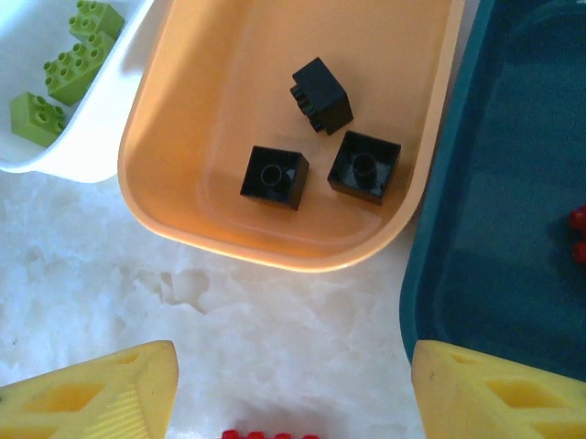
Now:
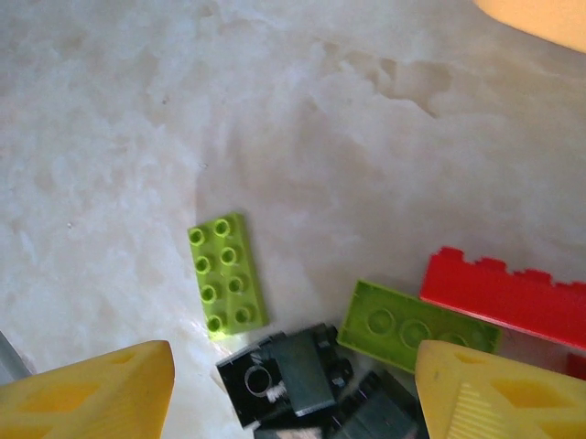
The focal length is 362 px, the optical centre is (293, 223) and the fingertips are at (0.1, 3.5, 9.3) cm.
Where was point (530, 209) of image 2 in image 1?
[281, 375]
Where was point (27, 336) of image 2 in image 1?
out of view
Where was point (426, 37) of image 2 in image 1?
[185, 249]
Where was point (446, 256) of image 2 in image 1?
out of view
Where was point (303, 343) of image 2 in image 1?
out of view
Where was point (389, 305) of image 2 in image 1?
out of view
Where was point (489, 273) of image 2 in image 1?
out of view
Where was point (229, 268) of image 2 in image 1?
out of view
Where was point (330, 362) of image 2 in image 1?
out of view
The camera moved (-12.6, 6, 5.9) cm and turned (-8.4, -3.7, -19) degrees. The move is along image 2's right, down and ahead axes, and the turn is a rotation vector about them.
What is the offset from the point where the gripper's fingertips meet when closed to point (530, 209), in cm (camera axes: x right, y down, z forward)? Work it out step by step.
Same point in image 1: (281, 375)
Lens distortion: small
With the camera's turn undone = (281, 375) rotated by (8.4, 3.7, 19) degrees = (266, 309)
Disparity in x = 266 - 530 = -264 px
Pixels from centre = 266 - 293 = -27 px
Depth = (focal length * move right - pixels from centre * move ahead) / disparity = (362 * (-12.6) - (-27) * 5.9) / (-264) = (-4561.2 - (-159.3)) / (-264) = -4401.9 / (-264) = 16.7 cm
Right of the camera: about 11.1 cm
Down from the camera: about -0.6 cm
Offset = (right, down, depth) - fingertips = (11.1, -0.6, 16.7) - (0.1, 3.5, 9.3) = (11.0, -4.1, 7.4) cm
Between the fingers? no
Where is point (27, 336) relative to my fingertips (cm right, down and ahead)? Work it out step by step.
Same point in image 1: out of view, so can't triangulate
Depth: about 23.8 cm
Right of the camera: about -17.7 cm
Down from the camera: about 7.5 cm
Offset = (right, down, depth) - fingertips = (-17.7, 7.5, 23.8) - (0.1, 3.5, 9.3) = (-17.8, 4.0, 14.5) cm
Between the fingers? no
